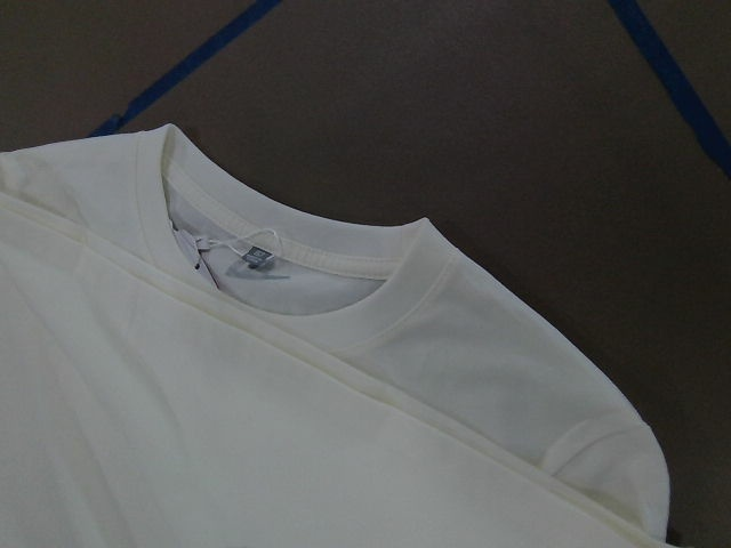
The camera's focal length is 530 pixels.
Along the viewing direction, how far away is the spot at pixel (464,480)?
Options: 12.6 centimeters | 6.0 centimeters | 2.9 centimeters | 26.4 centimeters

26.4 centimeters

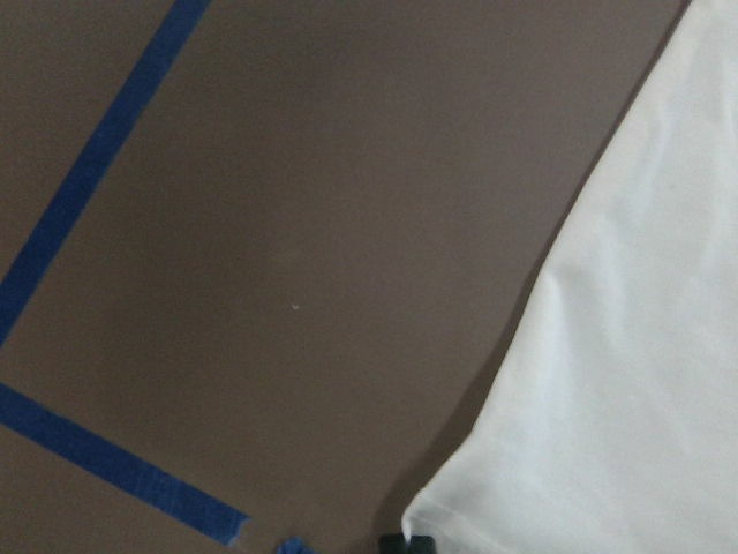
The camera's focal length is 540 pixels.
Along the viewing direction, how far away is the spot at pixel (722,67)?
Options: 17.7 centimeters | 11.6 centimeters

17.7 centimeters

